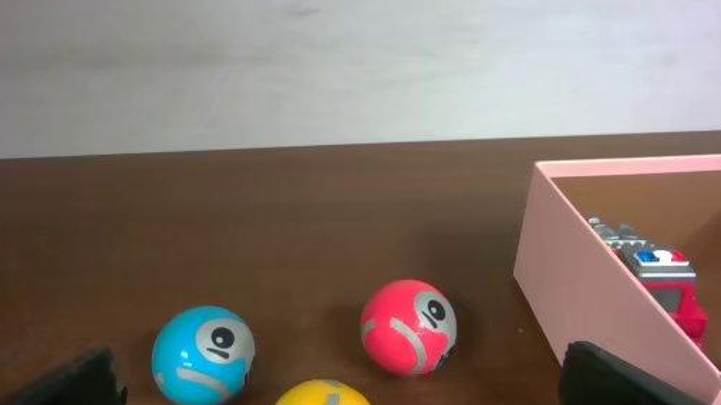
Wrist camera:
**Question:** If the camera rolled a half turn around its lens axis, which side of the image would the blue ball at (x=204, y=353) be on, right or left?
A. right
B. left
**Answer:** A.

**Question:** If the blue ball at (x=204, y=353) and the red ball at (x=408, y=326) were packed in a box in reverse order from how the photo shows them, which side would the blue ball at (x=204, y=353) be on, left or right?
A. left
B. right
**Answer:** B.

